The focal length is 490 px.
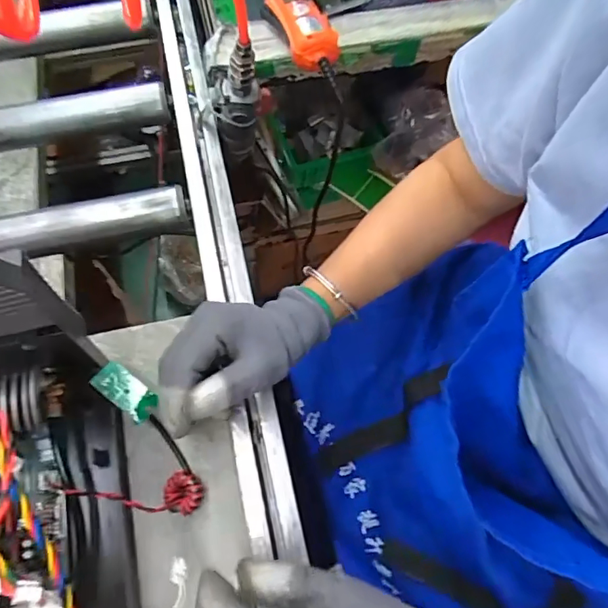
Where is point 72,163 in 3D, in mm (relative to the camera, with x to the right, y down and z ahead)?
(-580, -350, 1158)

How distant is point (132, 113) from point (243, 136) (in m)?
0.133

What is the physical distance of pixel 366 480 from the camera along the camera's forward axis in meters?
0.523

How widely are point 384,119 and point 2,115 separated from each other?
624mm

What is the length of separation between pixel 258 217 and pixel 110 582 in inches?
24.17

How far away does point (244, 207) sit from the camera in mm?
769

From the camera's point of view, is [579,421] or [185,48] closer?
[579,421]

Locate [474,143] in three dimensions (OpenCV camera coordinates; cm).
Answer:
(12.0, -11.6, 35.8)

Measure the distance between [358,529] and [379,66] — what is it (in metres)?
0.504

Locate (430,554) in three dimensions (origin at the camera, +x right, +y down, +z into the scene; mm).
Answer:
(118, 239, 510)

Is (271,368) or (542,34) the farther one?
(271,368)

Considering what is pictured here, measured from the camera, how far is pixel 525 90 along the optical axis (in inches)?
11.71

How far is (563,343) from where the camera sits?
0.269 meters

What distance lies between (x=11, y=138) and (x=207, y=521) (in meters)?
0.464

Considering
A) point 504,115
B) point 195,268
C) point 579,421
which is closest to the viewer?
point 579,421

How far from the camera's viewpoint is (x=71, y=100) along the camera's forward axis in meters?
0.526

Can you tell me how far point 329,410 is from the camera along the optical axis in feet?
1.658

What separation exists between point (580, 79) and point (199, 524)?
0.370 meters

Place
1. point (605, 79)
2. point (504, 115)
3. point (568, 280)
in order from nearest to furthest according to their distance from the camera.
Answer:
point (605, 79)
point (568, 280)
point (504, 115)

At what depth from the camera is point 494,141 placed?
338 millimetres

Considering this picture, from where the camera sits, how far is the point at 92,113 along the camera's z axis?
52.6cm

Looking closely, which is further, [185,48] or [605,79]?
[185,48]

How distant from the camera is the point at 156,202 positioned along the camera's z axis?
0.491 m
